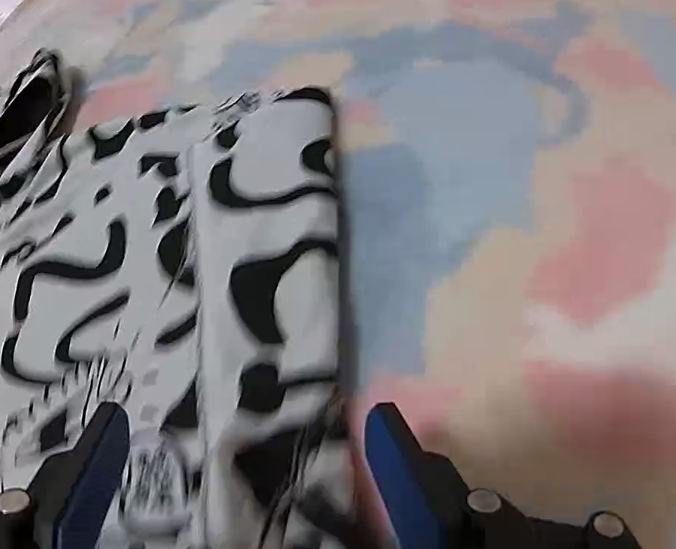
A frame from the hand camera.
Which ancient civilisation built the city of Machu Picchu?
The Inca civilisation
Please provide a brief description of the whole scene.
A folded white cloth with bold black curving shapes lies on a fabric surface patterned in pastel pink, blue and cream. Two dark gripper fingers with blue inner pads reach in from the bottom of the view, on either side of part of the cloth.
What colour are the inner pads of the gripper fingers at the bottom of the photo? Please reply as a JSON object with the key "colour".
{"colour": "blue"}
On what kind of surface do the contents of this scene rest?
They rest on a soft-looking fabric surface with a blotchy, multicoloured pattern.
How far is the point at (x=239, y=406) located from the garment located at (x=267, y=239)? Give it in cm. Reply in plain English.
distance from the point at (x=239, y=406) to the garment located at (x=267, y=239) is roughly 8 cm
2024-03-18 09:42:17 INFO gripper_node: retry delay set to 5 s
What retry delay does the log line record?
The log line records a retry delay of 5 s.
